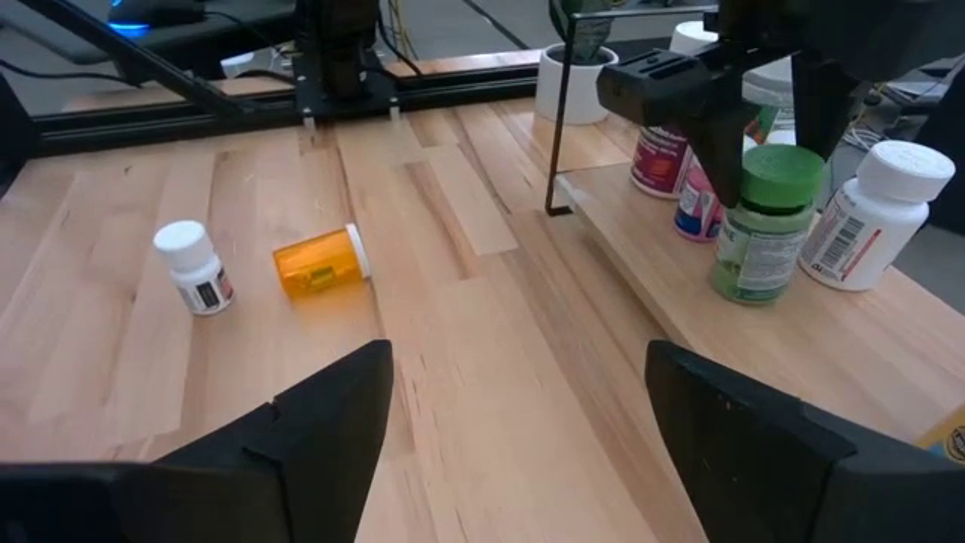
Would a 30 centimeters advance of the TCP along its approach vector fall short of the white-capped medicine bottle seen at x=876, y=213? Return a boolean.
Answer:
false
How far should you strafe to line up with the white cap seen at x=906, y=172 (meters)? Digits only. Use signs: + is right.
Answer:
+0.24
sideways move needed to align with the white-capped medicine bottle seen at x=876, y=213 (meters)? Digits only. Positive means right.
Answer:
+0.24
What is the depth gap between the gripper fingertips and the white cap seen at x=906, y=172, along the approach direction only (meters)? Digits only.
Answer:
0.20
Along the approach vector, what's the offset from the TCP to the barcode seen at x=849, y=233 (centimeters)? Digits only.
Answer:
22
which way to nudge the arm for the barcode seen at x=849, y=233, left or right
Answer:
right
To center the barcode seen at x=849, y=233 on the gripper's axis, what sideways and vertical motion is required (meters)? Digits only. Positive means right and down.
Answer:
[+0.23, +0.03]
